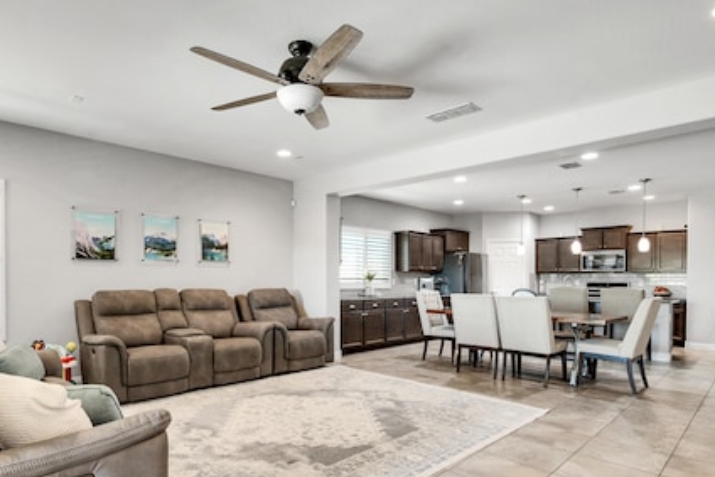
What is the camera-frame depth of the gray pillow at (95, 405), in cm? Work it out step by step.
Edge pixels: (75, 384), (107, 423)
Actual size across the line of sight ≈ 21.7 cm
Apparent size = sqrt((107 - 75)^2 + (423 - 384)^2) = 50 px
Focal length ≈ 440 px
Distance = focal length * actual size / apparent size = 440 * 21.7 / 50 = 191.0 cm
